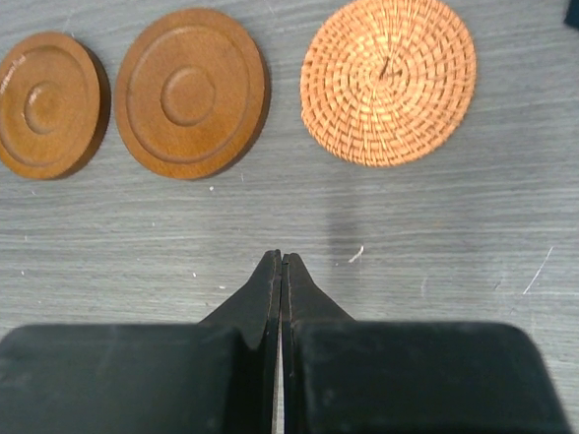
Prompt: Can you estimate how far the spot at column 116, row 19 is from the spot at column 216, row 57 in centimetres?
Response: A straight line from the spot at column 216, row 57 to the spot at column 116, row 19 would be 9.7 cm long.

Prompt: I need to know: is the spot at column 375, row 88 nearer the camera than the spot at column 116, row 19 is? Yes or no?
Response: yes

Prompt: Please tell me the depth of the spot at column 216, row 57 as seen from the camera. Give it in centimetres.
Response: The distance from the camera to the spot at column 216, row 57 is 24.1 cm.

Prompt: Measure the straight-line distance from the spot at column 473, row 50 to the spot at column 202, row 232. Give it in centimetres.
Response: In the real scene, the spot at column 473, row 50 and the spot at column 202, row 232 are separated by 18.9 cm, point to point.

